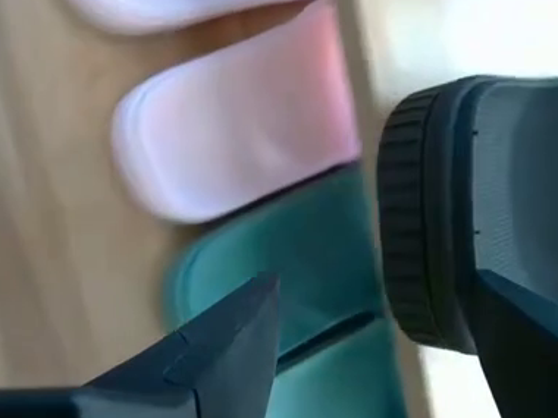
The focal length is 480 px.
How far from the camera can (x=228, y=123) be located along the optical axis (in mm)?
255

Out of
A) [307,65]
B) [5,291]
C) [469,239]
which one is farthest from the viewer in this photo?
[307,65]

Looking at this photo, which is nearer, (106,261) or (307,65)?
(106,261)

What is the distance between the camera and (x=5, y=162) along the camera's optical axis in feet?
0.719

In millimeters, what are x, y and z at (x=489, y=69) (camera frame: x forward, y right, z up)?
(189, 88, 58)

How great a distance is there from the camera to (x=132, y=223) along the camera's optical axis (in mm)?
250

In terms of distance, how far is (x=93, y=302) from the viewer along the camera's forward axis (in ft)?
0.782

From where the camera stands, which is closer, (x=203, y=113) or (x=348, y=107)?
(x=203, y=113)

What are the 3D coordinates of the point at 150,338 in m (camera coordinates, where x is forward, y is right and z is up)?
(0.253, -0.065, -0.066)

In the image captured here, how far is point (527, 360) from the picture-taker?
2.99 inches

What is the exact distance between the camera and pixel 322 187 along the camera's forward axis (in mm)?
288

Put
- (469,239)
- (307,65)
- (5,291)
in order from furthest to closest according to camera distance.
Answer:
(307,65) > (5,291) > (469,239)

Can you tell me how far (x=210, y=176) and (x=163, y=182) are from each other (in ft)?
0.085

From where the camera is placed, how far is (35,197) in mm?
226

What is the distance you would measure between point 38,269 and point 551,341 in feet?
0.709

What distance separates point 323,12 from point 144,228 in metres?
0.169

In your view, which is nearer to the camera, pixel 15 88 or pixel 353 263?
pixel 15 88

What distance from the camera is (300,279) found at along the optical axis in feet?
0.916

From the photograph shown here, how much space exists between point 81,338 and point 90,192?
0.226ft

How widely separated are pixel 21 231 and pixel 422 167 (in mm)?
180

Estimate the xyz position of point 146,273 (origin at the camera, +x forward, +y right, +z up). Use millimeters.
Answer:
(253, -67, -33)

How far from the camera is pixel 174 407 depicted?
5.3cm

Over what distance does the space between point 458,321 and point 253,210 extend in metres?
0.157
